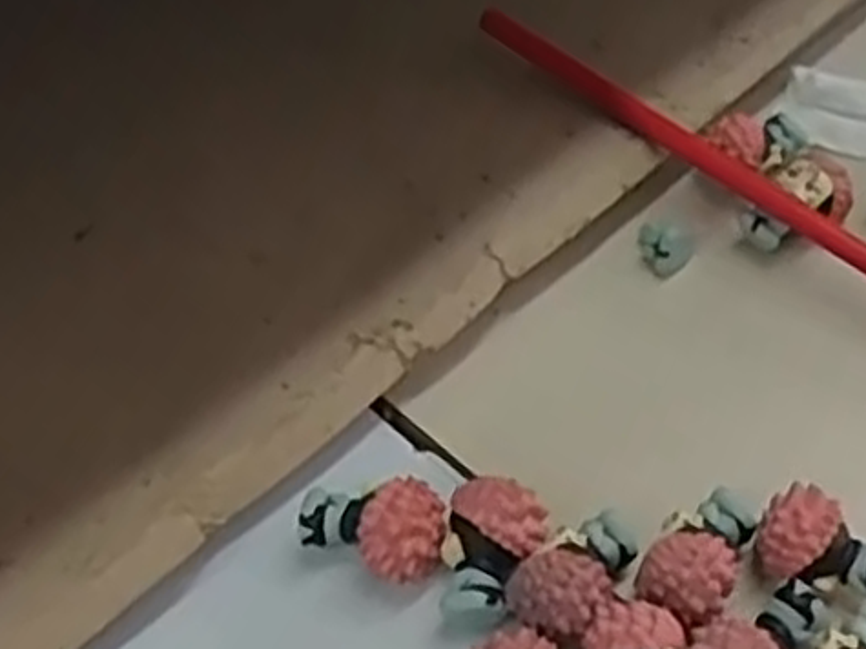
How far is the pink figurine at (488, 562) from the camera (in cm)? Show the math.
Endpoints: (489, 476), (489, 626)
Real size ≈ 3.0 cm
Apparent size = 626 - 476 = 150 px
Focal length ≈ 1210 px
Depth = focal length * real size / apparent size = 1210 * 3.0 / 150 = 24.2 cm
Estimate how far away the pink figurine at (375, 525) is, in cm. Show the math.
Endpoints: (298, 528), (447, 528)
Real size ≈ 3.0 cm
Apparent size = 447 - 298 = 149 px
Depth = focal length * real size / apparent size = 1210 * 3.0 / 149 = 24.4 cm
